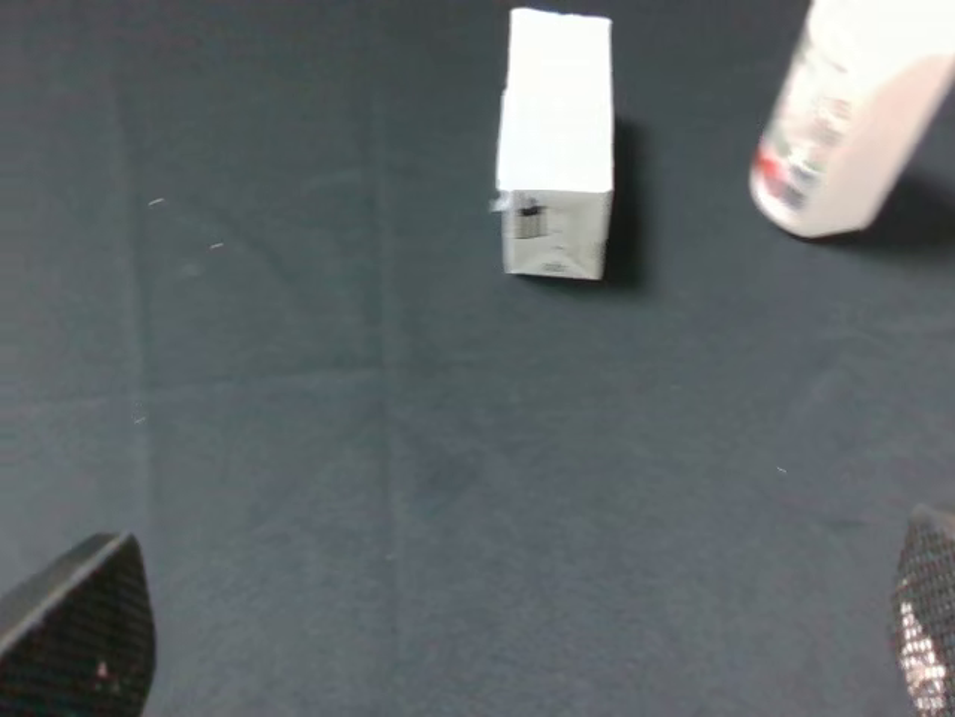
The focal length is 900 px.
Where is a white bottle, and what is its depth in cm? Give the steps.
Location: (873, 63)
Opposite edges: (787, 83), (921, 135)
Size in the image = √((921 - 787)² + (135 - 83)²) = 144 px
Physical size ≈ 5.7 cm
Depth = focal length · physical size / size in the image = 900 · 5.7 / 144 = 35.6 cm
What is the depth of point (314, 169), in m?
0.441
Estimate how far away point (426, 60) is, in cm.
47.9
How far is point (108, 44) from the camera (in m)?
0.481
